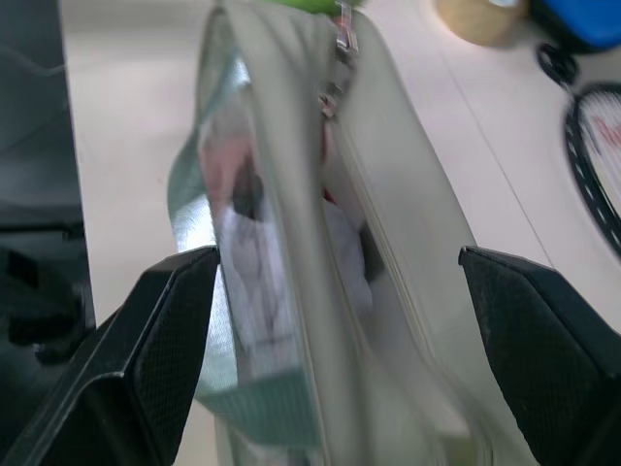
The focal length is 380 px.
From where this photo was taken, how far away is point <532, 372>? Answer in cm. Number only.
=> 7.2
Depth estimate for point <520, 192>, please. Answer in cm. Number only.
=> 38.9
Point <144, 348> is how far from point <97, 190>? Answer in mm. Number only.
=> 249
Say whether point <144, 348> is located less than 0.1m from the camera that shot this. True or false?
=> True.
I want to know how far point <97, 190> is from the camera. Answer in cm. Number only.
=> 27.2
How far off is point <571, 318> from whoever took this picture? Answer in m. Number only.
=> 0.065
